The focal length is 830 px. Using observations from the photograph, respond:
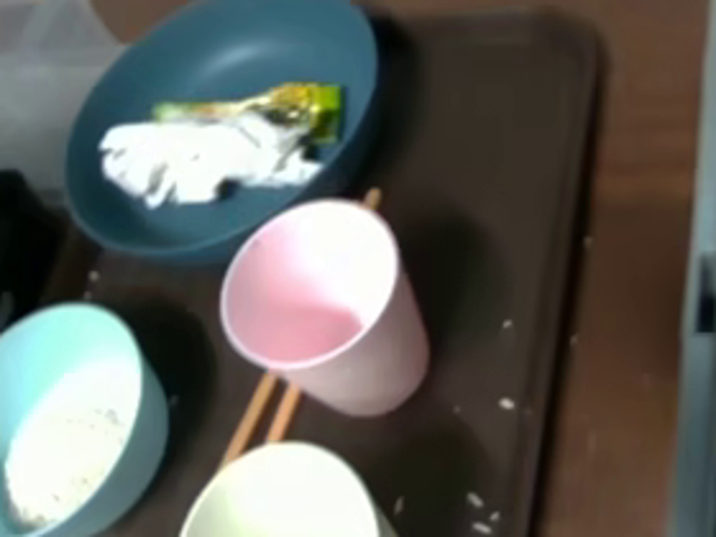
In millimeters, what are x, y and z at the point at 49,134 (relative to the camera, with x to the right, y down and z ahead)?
(-194, -85, 513)

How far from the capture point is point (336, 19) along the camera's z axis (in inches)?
19.13

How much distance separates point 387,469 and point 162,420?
118 millimetres

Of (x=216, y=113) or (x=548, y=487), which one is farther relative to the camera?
(x=216, y=113)

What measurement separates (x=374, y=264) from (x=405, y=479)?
9.6 centimetres

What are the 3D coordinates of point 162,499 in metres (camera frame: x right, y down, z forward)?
(-0.095, 0.112, 0.407)

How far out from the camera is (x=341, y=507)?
30.7 cm

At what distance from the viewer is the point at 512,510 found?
1.135 ft

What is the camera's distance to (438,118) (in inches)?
18.48

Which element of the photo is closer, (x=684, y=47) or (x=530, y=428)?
(x=530, y=428)

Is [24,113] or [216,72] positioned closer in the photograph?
[24,113]

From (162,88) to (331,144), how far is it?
0.135 m

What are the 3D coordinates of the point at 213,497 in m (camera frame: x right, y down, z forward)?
(-0.052, 0.082, 0.305)

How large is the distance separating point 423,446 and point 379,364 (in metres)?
0.055

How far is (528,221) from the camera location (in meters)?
0.415

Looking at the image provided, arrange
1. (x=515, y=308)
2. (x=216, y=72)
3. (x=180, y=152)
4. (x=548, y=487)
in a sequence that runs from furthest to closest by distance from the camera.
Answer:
1. (x=216, y=72)
2. (x=180, y=152)
3. (x=515, y=308)
4. (x=548, y=487)

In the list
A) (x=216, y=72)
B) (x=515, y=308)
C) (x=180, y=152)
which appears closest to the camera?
(x=515, y=308)

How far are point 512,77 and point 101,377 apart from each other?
27.9 cm

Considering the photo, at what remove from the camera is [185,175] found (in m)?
0.479

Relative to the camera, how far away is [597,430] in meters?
0.354

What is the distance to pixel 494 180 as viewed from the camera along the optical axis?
435 mm

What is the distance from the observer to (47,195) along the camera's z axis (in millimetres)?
541

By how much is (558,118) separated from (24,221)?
322 millimetres
